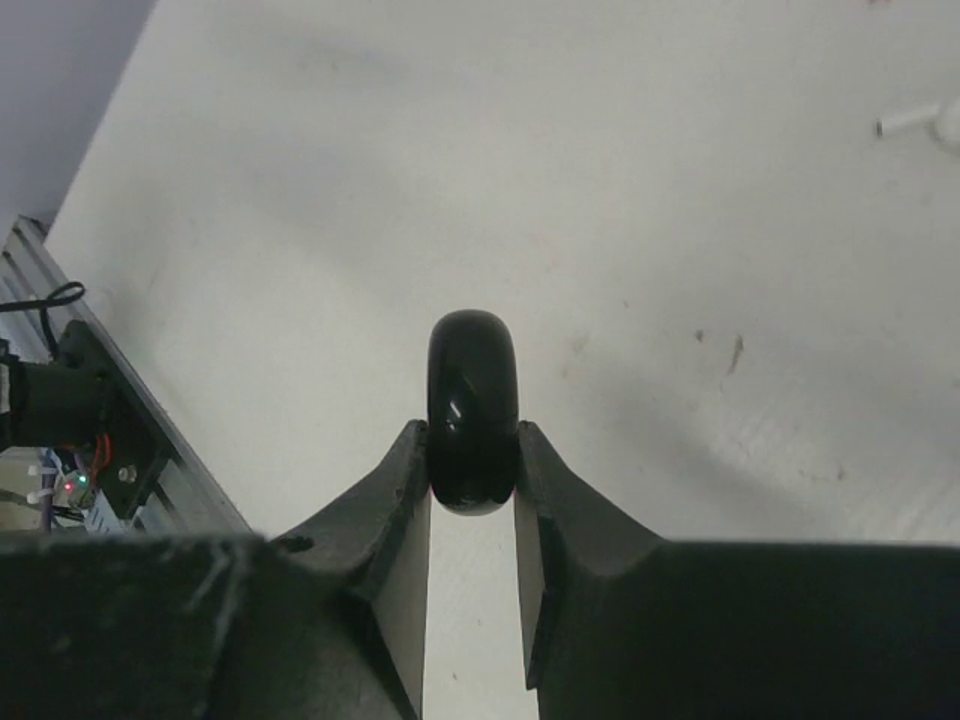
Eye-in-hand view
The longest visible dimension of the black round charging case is 2in.
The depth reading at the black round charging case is 5in.
